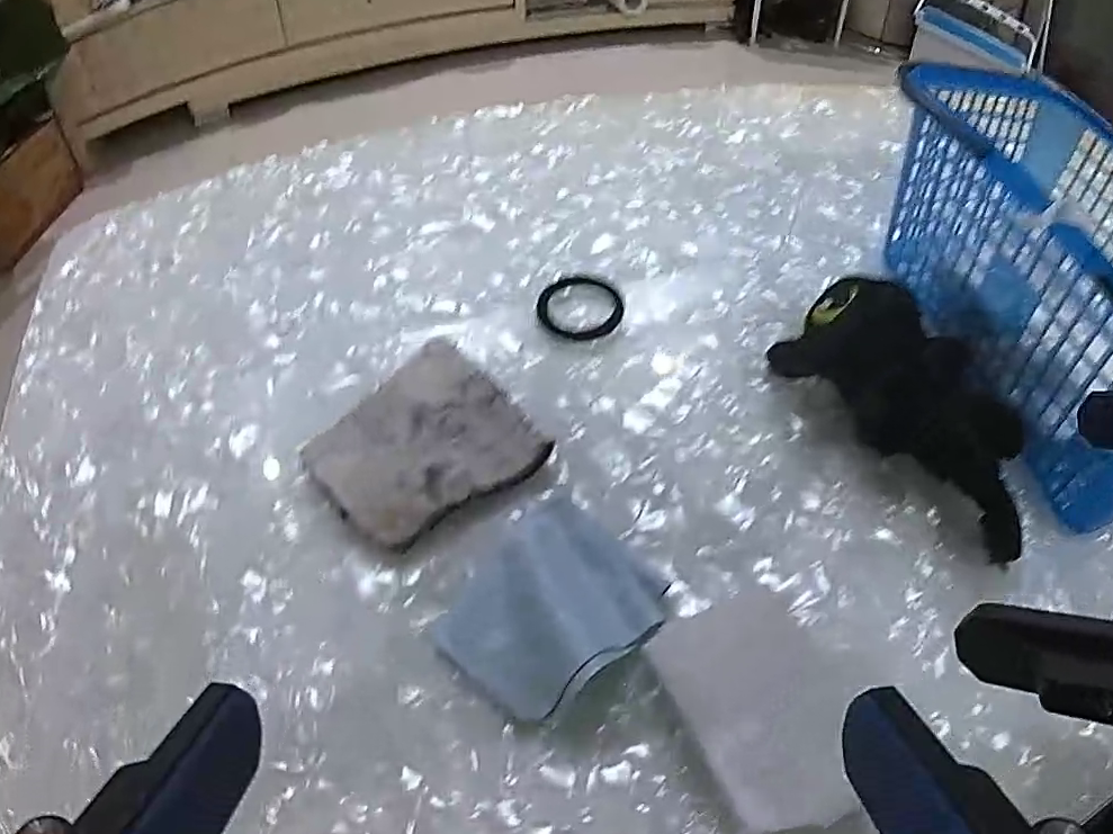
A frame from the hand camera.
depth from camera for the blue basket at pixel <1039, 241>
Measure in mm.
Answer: The depth is 234 millimetres.
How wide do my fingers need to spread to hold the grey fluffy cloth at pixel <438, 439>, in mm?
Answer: Something like 92 millimetres.
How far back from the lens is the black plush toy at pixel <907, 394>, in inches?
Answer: It's 11.0 inches away.
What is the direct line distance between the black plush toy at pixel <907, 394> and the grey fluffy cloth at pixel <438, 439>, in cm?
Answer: approx 21.4 centimetres
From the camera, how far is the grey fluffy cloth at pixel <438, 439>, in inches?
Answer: Depth: 12.0 inches.
